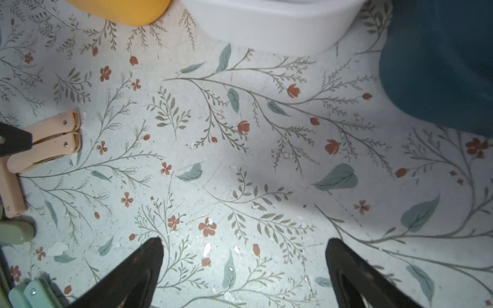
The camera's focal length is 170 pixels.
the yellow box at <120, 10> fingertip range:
22.1 cm
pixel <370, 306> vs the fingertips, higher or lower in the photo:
lower
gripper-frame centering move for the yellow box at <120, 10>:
left: 11.9 cm, up: 12.5 cm
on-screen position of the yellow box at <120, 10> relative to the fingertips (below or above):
above
